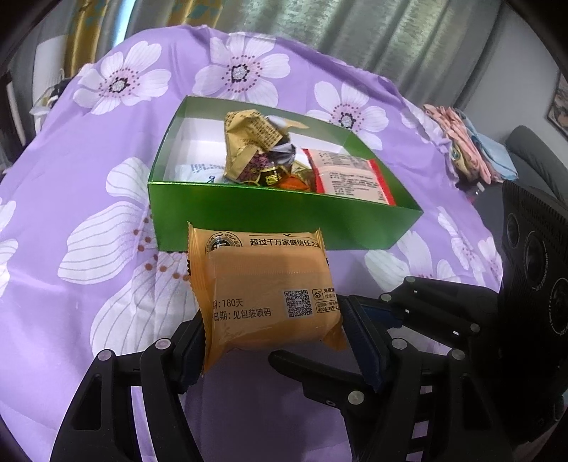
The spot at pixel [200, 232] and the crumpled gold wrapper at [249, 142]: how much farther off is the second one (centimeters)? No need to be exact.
3 cm
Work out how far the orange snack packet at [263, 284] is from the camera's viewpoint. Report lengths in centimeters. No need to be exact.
10 cm
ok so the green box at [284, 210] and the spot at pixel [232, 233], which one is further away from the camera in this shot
The green box at [284, 210]
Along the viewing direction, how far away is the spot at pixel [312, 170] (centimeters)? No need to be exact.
19 cm
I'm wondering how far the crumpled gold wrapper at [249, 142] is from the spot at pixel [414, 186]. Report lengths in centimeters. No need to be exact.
47 cm
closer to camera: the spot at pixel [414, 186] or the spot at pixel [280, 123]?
The spot at pixel [280, 123]
